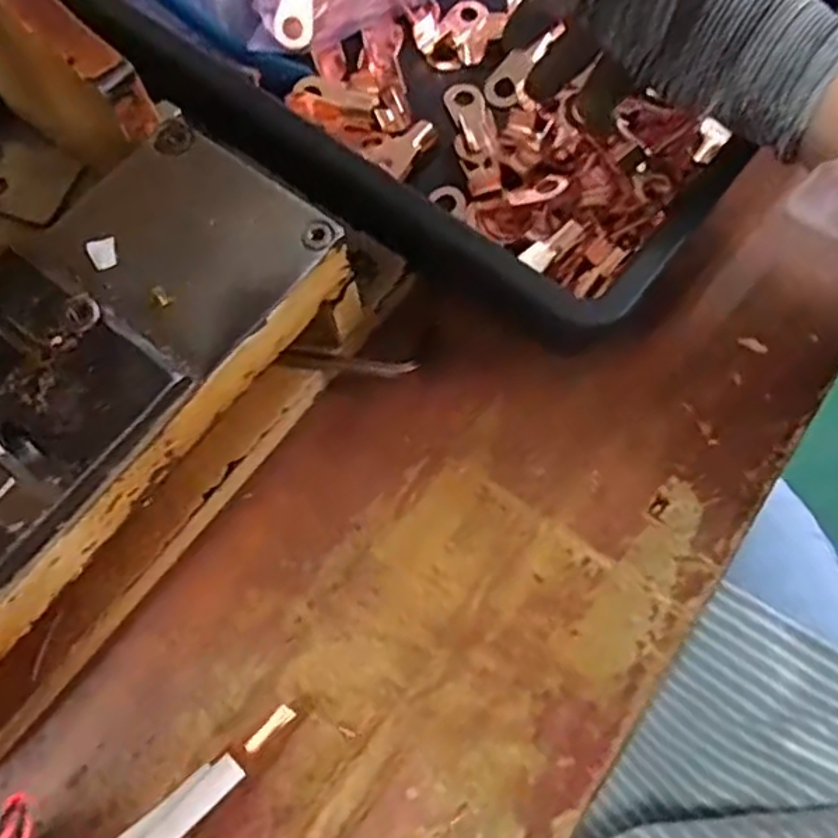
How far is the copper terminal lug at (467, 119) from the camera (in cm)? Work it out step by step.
Edge pixels: (455, 84), (493, 155)
Actual span ≈ 4.0 cm
Apparent span = √((493 - 455)² + (155 - 84)²) = 81 px
Focal length ≈ 810 px
Distance from the camera = focal length · actual span / apparent span = 810 · 4.0 / 81 = 40.0 cm
